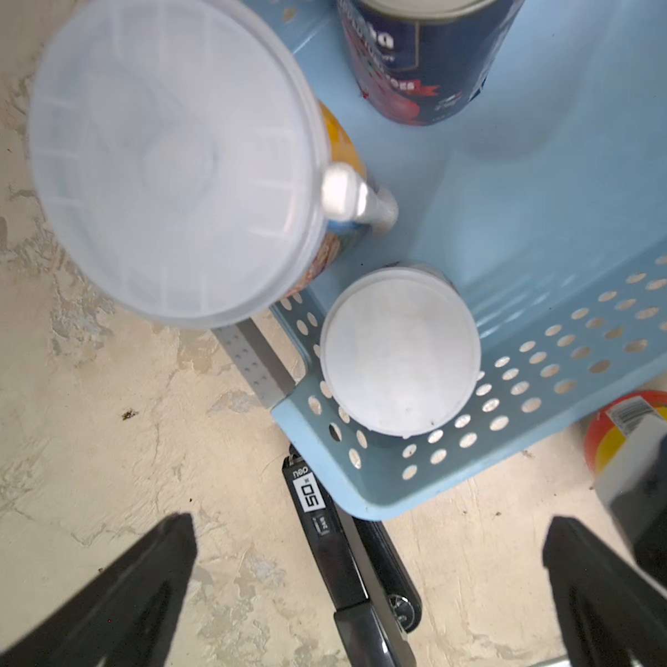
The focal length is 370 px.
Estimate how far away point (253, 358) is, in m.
0.150
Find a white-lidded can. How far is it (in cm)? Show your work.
Position in the image: (399, 337)
Edge pixels: (363, 276), (438, 427)
Size in pixels = √((438 - 363)² + (427 - 276)²) = 169 px
Actual size ≈ 6.5 cm
Depth = focal length · actual size / size in pixels = 370 · 6.5 / 169 = 14.2 cm
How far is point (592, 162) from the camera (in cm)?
19.4
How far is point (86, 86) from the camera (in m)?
0.074
